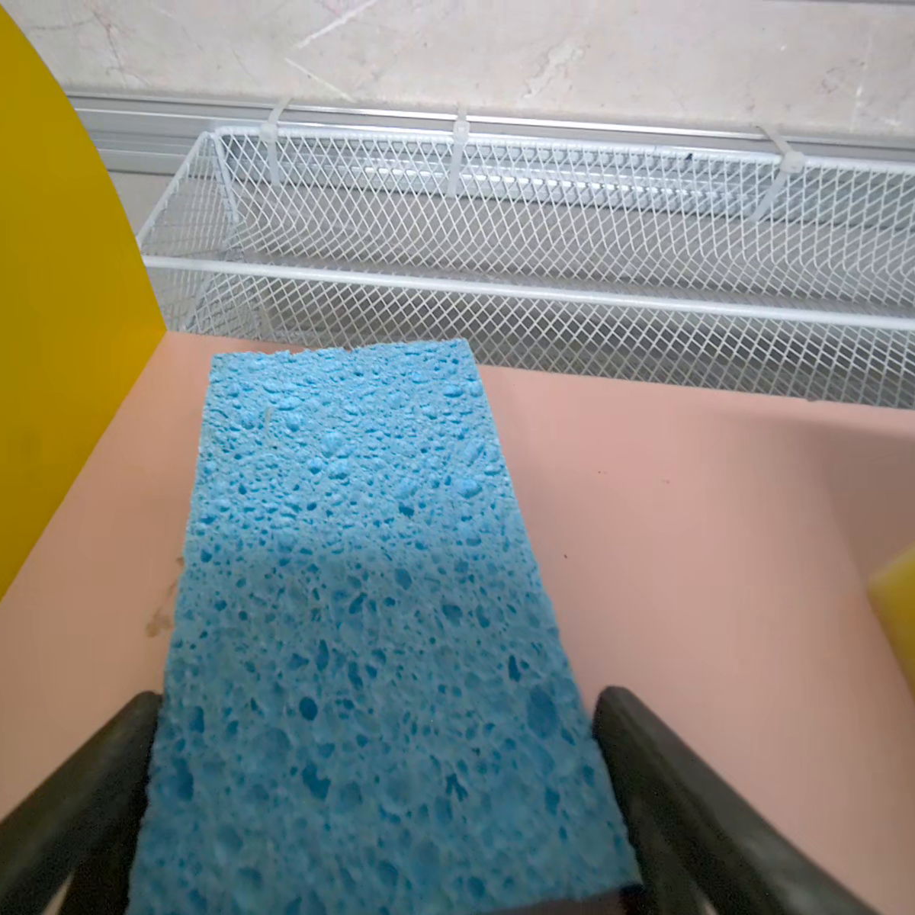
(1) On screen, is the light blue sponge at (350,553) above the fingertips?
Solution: Yes.
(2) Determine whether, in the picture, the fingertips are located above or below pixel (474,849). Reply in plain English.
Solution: The fingertips appear above pixel (474,849) in the picture.
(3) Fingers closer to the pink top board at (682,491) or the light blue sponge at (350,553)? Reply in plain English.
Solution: Considering the light blue sponge and the pink top board, the one nearest the gripper tips turns out to be the light blue sponge.
